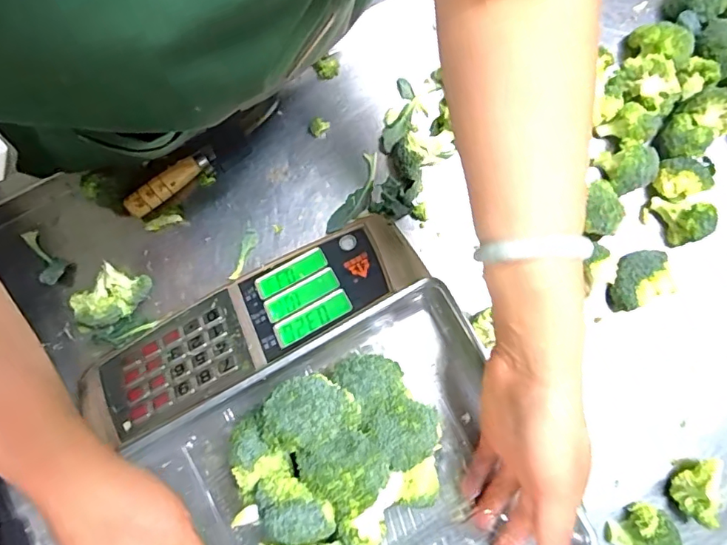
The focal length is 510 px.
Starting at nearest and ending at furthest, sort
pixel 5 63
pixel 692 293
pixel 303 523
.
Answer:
pixel 5 63
pixel 303 523
pixel 692 293

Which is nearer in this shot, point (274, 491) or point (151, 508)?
point (151, 508)

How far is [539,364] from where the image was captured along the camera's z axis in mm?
300

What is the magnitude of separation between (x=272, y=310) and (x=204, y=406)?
109mm

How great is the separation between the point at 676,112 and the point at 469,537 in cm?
46.4

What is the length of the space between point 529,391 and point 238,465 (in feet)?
0.66

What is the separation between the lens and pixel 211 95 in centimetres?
26.8

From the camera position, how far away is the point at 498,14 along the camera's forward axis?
0.27 metres

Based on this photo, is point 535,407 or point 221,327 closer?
point 535,407

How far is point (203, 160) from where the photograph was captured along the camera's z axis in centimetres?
53.5

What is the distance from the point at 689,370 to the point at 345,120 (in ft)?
1.46

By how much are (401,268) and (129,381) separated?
0.27 m

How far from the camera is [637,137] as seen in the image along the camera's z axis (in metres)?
0.51

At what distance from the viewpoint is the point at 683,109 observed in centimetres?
52.0

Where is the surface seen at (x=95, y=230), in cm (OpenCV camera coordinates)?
(-29.4, -4.7, 56.0)

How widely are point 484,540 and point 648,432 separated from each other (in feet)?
0.78

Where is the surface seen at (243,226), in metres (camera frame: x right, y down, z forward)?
(-0.127, -0.050, 0.540)

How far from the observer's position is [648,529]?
0.47 metres

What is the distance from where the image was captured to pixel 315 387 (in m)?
0.35

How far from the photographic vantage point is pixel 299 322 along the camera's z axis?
1.553 ft

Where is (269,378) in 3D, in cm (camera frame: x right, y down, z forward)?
(-7.6, 8.5, 41.9)

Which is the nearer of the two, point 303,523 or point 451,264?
point 303,523

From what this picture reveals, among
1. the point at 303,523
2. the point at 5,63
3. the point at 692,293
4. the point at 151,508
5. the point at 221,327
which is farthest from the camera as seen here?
the point at 692,293
